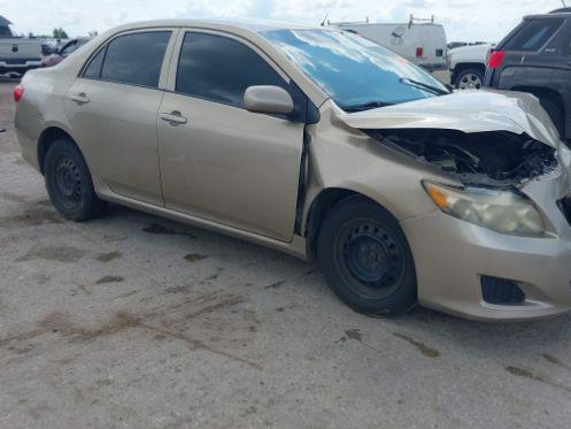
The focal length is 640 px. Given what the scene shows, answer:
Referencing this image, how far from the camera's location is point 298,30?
15.0ft

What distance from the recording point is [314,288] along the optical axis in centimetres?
423

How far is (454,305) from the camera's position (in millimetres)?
3353

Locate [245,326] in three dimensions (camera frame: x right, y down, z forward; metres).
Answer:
(-0.23, 0.64, 3.71)

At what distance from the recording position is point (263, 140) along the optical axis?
3.99 metres

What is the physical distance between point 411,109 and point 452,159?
0.37 m

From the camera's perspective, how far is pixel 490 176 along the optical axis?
3.55m

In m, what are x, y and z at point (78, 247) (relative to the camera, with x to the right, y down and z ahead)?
(-1.60, 0.26, 5.02)

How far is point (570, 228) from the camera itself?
11.1 ft

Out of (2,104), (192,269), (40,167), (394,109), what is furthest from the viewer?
(2,104)

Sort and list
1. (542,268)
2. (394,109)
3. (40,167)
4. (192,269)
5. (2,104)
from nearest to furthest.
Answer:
(542,268)
(394,109)
(192,269)
(40,167)
(2,104)

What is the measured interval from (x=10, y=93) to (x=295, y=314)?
14507 mm

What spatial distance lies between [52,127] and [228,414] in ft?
11.5

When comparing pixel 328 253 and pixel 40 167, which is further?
pixel 40 167

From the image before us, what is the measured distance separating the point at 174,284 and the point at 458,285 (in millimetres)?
1926

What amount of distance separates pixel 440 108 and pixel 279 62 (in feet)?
3.43

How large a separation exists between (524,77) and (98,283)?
6194 millimetres

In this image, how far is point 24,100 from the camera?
5720mm

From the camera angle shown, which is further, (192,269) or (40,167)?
(40,167)

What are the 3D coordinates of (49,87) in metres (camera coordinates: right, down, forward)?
(-1.98, -1.06, 5.48)

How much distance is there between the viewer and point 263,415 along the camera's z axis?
9.39 feet

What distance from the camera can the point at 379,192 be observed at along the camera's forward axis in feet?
11.5

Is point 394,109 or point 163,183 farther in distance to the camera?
point 163,183
